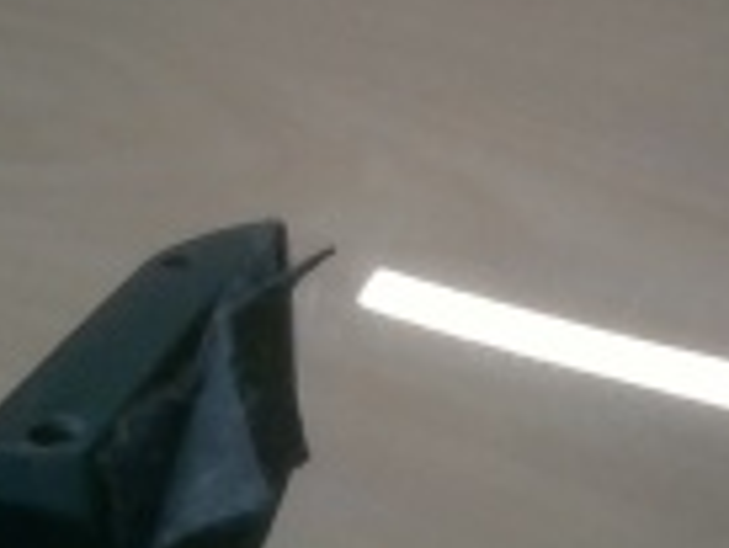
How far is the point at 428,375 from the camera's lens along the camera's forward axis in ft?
0.565

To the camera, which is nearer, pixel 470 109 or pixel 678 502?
pixel 678 502

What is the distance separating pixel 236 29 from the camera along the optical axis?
22.4 centimetres

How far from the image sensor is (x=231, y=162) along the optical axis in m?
0.210

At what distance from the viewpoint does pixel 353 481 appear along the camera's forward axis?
171 millimetres

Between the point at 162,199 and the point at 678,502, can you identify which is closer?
the point at 678,502

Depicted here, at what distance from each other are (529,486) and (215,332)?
0.082m

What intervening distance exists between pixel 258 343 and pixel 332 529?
0.279ft

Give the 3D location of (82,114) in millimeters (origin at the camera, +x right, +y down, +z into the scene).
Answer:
(-53, -31, 235)

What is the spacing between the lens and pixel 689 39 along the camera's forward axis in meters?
0.173

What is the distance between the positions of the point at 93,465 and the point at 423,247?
11.6 cm

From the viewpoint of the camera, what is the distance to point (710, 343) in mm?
152

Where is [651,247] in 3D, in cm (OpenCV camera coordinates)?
(4.1, -0.4, 16.2)

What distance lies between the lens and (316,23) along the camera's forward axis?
0.704 feet

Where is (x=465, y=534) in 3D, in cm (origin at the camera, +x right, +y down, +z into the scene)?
(1.4, 3.5, 15.9)

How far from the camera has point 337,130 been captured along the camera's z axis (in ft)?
0.662

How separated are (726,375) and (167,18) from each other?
0.137 meters

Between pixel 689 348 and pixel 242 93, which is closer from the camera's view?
pixel 689 348

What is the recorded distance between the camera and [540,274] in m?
0.170

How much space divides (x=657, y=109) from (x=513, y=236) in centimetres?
2.9
